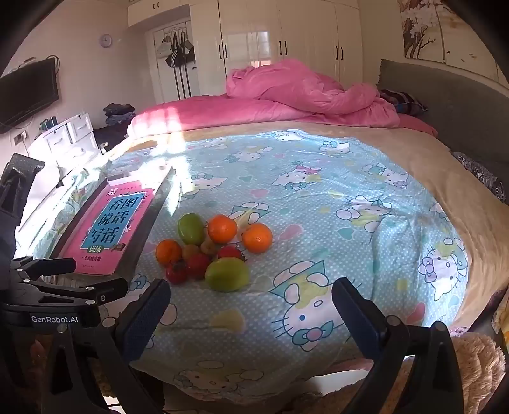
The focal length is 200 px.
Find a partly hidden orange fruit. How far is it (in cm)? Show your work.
Pixel: (257, 238)
Edges: (244, 245), (271, 231)
Apparent span = sqrt((271 - 244)^2 + (245 - 231)^2) = 30 px
True span: about 3.9 cm
Depth = focal length * true span / apparent span = 200 * 3.9 / 30 = 26.0 cm
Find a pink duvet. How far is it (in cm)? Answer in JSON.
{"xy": [283, 91], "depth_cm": 67.7}
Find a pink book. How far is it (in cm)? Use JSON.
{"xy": [98, 243], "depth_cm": 27.7}
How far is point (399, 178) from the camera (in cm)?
36.1
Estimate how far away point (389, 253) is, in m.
0.222
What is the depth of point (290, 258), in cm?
23.4
